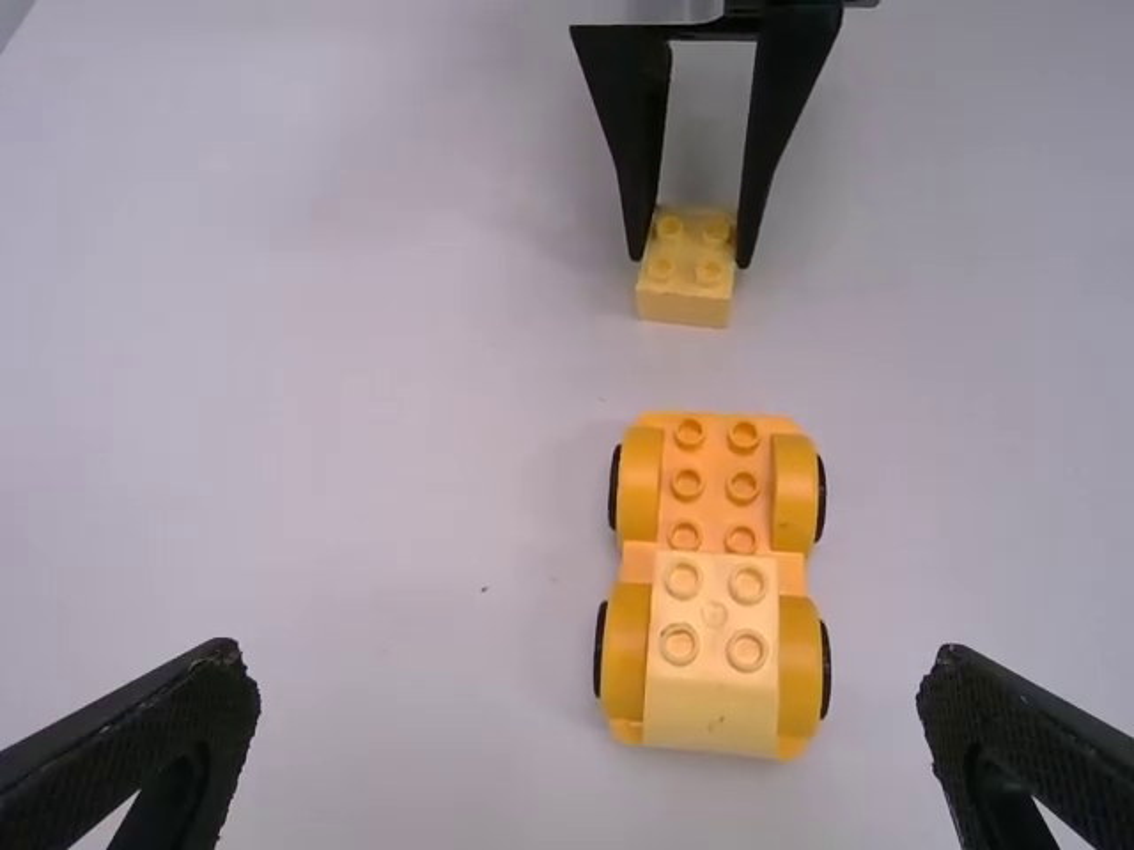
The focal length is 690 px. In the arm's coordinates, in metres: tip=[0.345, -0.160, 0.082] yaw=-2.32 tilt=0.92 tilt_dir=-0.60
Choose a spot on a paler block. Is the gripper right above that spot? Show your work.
Paler block: at (713, 647)
Spot straight below the gripper: (647, 716)
Offset right in the image ~ 0.018 m
Offset up in the image ~ 0.015 m
Image right, in the arm's axes = (cos(yaw), sin(yaw)) = (cos(-2.32), sin(-2.32)) = (-0.681, -0.732)
Image up, in the arm's axes = (-sin(yaw), cos(yaw)) = (0.732, -0.681)
Move = offset right * image right + offset up * image up = 0.018 * (-0.681, -0.732) + 0.015 * (0.732, -0.681) = (-0.001, -0.023) m
Target = tip + move = (0.345, -0.160) + (-0.001, -0.023) = (0.344, -0.183) m
Length of the move = sqrt((-0.001)**2 + (-0.023)**2) = 0.023 m
Lined up (within 0.02 m)? 0.023 >= 0.02, so no
